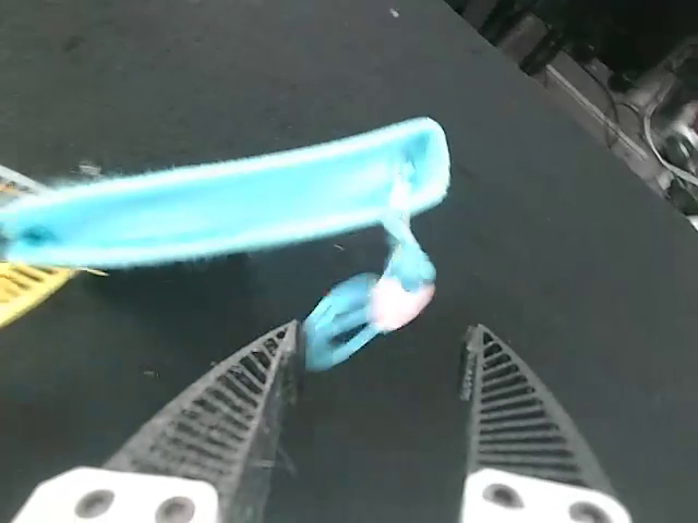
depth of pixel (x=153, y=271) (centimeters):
31
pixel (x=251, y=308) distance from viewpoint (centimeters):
32
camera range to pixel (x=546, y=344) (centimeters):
35
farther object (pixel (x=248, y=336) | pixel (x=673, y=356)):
pixel (x=673, y=356)
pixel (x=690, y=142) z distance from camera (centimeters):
118
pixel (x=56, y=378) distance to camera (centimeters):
28
